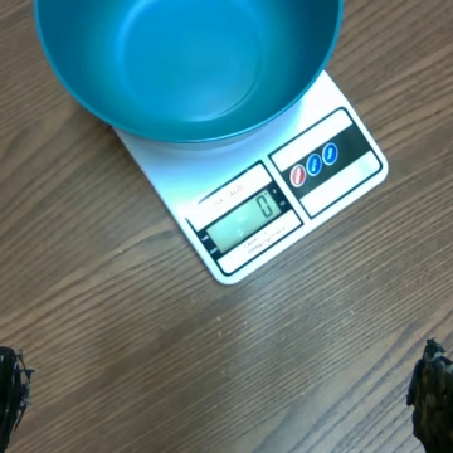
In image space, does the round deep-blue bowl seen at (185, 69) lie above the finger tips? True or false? True
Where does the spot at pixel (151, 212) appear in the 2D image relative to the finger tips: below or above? Above
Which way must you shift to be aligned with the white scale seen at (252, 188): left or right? right
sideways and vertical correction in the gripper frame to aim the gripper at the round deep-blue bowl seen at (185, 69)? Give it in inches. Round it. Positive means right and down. -1, -2
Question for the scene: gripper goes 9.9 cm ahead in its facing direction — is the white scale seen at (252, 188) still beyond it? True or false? True
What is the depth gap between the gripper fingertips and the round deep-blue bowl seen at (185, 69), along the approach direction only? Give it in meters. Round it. 0.23
